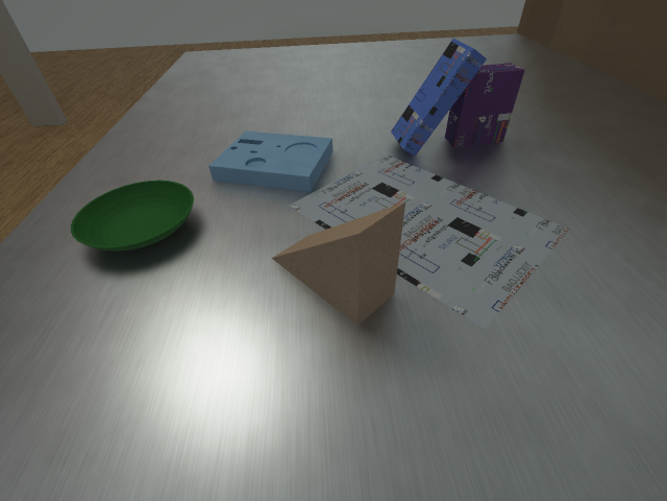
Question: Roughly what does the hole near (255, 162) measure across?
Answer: about 1.3in

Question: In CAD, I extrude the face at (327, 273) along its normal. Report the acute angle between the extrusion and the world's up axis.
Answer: about 90°

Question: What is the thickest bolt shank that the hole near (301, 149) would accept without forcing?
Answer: about 2.1in

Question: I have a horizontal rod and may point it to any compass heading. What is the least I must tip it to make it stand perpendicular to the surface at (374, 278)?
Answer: about 0°

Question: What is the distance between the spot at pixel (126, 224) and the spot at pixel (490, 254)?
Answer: about 18.2in

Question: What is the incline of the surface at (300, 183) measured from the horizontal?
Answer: about 90°

